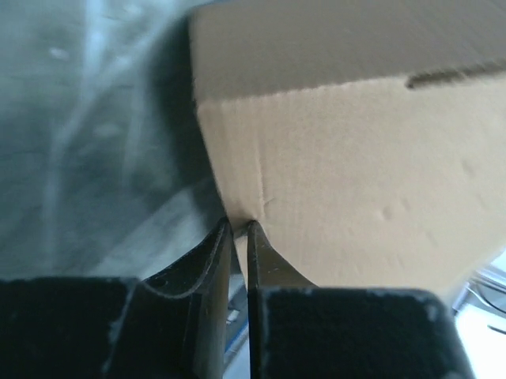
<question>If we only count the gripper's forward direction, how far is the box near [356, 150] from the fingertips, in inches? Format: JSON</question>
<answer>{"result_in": 0.3}</answer>
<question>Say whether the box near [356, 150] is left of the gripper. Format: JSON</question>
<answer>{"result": false}</answer>
